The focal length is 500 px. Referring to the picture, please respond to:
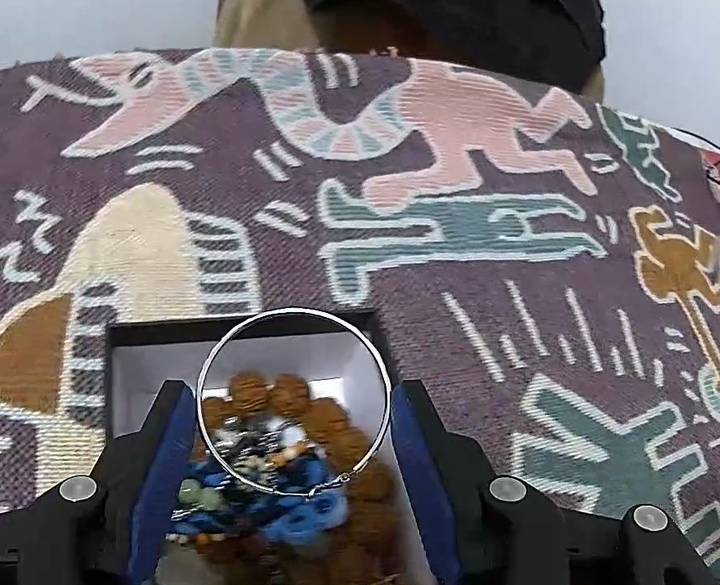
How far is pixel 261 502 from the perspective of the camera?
161 millimetres

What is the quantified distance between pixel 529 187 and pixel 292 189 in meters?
0.195

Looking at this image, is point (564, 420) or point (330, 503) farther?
point (564, 420)

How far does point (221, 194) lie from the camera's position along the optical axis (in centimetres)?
29.5

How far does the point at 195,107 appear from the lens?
33.4 centimetres

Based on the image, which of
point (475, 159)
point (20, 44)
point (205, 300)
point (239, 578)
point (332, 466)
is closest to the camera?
point (239, 578)

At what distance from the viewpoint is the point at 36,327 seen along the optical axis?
20.9cm

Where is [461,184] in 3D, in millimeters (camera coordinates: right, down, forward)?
(76, -78, 360)

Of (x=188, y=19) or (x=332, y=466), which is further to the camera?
(x=188, y=19)

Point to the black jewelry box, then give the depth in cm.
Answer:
(121, 348), 16.6 cm

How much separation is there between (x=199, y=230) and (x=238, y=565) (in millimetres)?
184

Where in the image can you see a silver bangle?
(293, 397)

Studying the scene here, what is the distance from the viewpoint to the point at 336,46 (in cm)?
53.2

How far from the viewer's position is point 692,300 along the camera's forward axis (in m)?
0.361

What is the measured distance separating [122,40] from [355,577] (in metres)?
1.716

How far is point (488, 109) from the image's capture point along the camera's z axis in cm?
41.0

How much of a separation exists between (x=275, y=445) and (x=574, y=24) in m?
0.631

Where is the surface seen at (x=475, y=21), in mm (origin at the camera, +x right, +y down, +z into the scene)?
(154, -332, 552)

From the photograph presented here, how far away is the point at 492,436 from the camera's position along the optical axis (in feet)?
0.799
